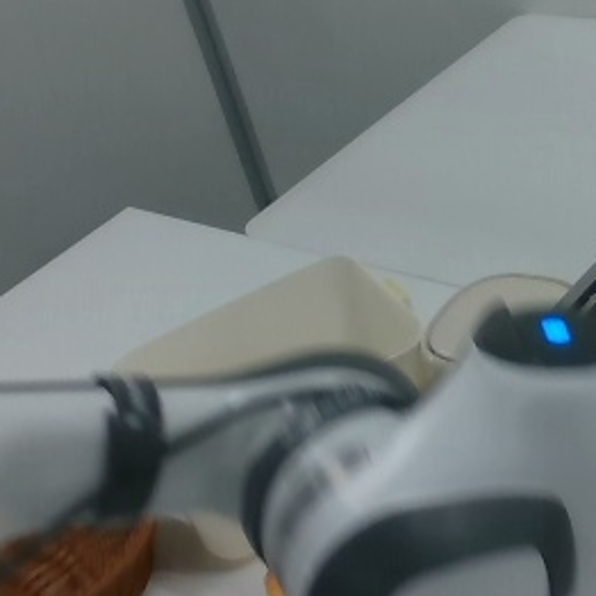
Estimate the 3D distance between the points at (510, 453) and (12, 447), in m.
0.20
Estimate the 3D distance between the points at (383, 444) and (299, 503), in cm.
4.2
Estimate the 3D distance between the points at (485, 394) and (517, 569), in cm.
6.9
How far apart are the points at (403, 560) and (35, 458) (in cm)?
15.9
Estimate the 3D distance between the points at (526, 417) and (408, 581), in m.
0.08
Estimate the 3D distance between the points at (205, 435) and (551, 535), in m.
0.16
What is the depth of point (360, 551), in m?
0.52
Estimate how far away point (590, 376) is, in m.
0.54
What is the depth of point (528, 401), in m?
0.54
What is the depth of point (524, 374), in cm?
54.0
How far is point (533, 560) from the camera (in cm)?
53.9
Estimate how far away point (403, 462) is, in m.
0.54
